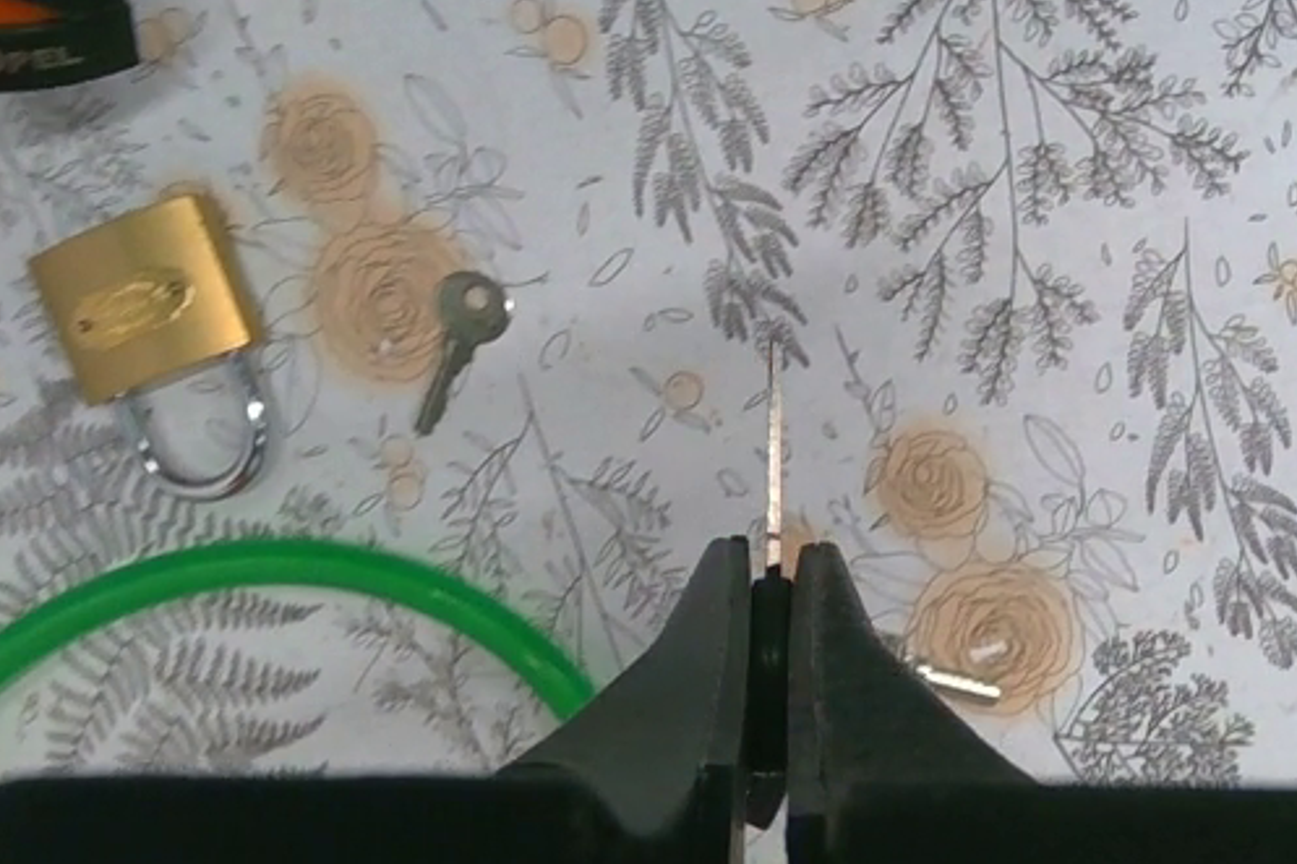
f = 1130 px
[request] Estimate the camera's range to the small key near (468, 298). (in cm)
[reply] 28
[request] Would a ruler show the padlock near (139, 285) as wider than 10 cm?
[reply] no
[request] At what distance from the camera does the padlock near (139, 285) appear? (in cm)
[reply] 27
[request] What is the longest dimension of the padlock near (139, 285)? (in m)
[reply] 0.07
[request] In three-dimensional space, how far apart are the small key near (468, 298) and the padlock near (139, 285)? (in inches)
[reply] 3
